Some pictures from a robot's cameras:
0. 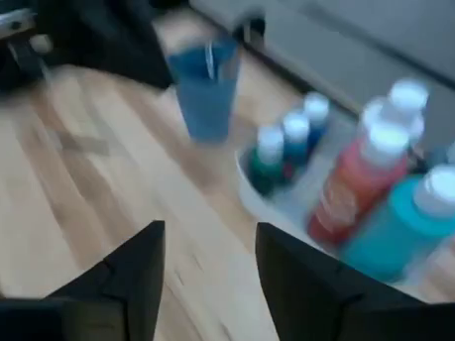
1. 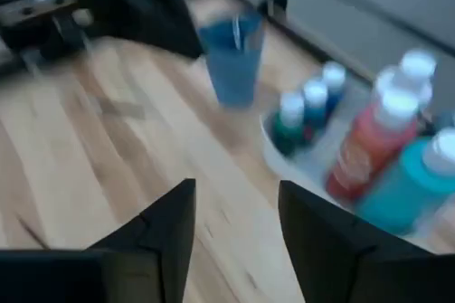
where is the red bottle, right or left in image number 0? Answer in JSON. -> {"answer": "right"}
